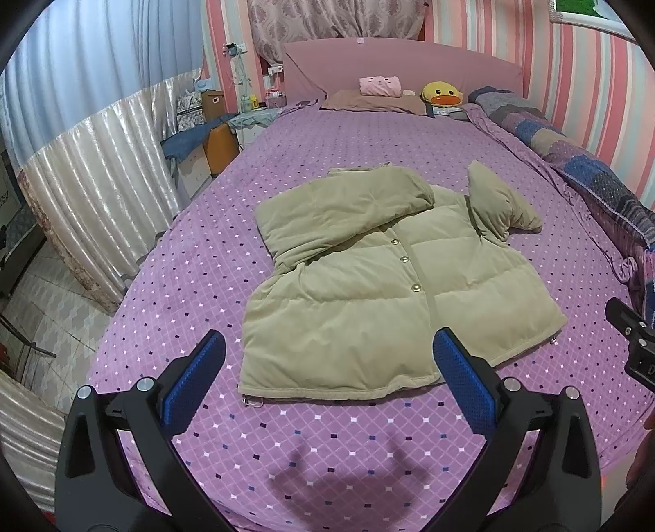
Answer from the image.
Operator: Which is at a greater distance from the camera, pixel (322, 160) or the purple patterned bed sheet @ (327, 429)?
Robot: Pixel (322, 160).
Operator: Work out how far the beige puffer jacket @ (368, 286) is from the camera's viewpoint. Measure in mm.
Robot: 407 mm.
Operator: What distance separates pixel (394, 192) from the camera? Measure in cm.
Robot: 55.2 cm.
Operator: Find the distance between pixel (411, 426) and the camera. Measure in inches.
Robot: 11.2 in.
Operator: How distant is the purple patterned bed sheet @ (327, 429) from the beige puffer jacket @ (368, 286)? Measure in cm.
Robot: 23.2 cm.
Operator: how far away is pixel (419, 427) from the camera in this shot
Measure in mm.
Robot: 281 mm.
